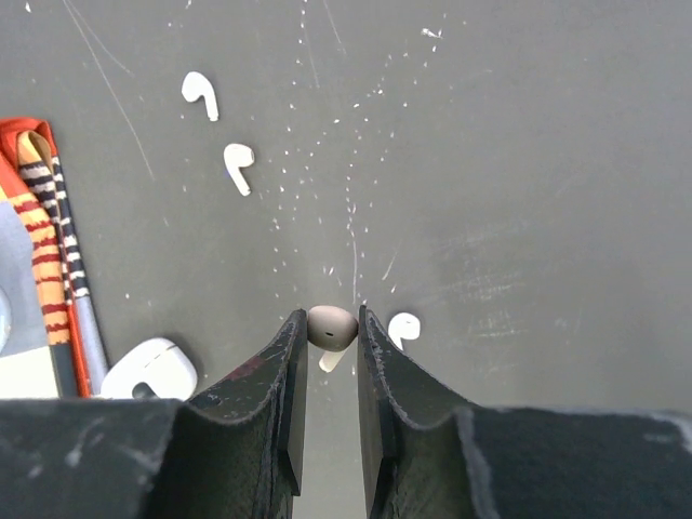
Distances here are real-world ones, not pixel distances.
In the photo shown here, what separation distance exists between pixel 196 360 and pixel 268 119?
0.160 m

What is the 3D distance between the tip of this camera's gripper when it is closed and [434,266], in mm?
126

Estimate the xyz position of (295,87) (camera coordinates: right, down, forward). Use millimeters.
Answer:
(-32, -113, 272)

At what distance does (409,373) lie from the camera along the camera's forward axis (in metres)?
0.092

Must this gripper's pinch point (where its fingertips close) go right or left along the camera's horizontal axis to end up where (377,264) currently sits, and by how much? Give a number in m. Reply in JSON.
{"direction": "right", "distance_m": 0.023}

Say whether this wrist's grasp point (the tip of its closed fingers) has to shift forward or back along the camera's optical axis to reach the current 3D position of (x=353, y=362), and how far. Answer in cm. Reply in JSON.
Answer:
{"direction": "back", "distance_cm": 5.1}

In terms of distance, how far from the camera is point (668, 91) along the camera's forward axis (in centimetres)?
25.6

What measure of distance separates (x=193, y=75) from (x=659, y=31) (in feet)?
0.959

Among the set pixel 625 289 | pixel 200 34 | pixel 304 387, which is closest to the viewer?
pixel 304 387

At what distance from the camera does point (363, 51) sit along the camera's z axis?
271 mm

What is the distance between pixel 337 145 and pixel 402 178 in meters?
0.046

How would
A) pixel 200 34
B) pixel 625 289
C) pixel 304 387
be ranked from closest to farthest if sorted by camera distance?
pixel 304 387 → pixel 625 289 → pixel 200 34

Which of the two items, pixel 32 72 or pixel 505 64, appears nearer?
pixel 505 64

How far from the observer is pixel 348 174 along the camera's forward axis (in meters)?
0.267

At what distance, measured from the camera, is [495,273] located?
0.257 metres

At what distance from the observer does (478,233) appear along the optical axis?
0.259 meters

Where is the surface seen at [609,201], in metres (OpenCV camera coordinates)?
(0.160, -0.037, 0.255)

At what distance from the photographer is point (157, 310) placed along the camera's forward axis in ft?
0.886

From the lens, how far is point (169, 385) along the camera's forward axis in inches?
9.68

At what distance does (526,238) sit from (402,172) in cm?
8.5

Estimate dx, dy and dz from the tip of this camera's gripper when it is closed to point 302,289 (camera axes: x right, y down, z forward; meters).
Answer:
(-0.023, -0.004, 0.115)

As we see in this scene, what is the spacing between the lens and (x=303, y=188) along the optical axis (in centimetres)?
26.8

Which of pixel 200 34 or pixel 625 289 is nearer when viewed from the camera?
pixel 625 289

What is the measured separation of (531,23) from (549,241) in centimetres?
13.9

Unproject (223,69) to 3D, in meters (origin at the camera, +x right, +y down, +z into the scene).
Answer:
(-0.080, -0.127, 0.276)

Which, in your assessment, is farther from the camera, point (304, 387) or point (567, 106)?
point (567, 106)
